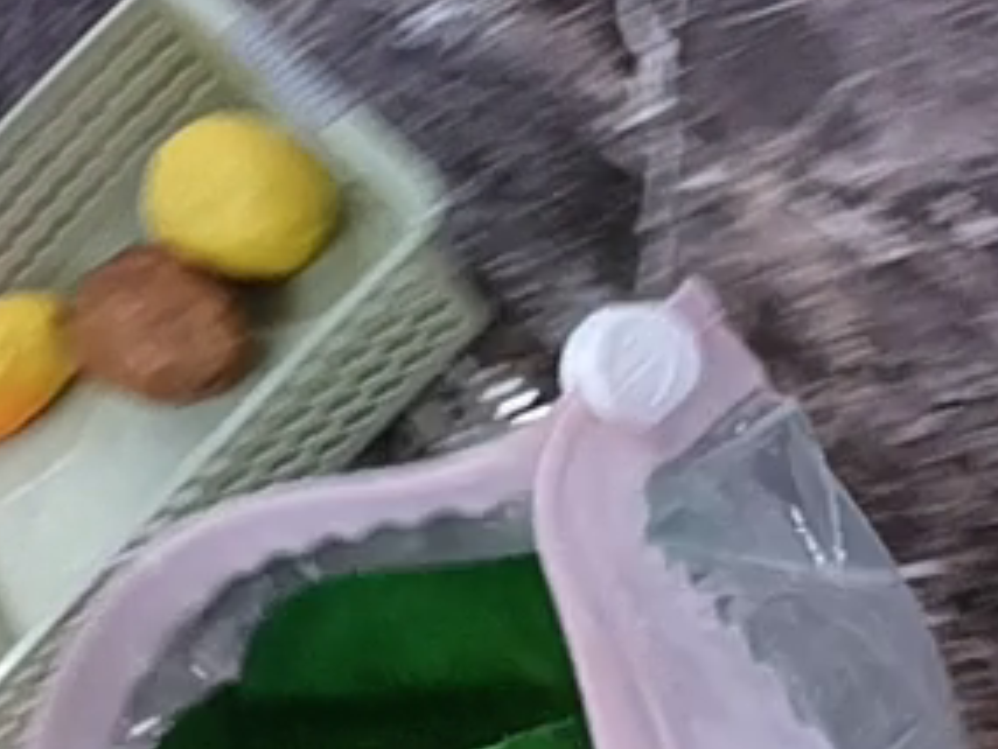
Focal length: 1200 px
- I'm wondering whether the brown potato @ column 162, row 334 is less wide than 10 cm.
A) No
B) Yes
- B) Yes
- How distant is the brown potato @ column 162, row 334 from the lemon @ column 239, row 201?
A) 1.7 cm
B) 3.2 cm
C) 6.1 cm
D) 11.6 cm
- C) 6.1 cm
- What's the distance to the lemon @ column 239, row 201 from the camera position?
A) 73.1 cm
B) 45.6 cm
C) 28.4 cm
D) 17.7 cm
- B) 45.6 cm
